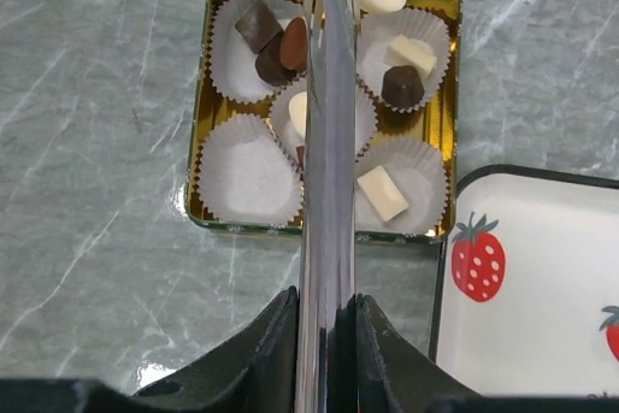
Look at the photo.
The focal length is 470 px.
After a pan to centre the strawberry tray near column 583, row 285 that stops halfway, on which side of centre does the strawberry tray near column 583, row 285 remain, right or left?
A) left
B) right
-> B) right
Tapping the strawberry tray near column 583, row 285 on its left edge sends it which way, toward the centre or away from the centre of the image?
A) toward the centre
B) away from the centre
-> B) away from the centre
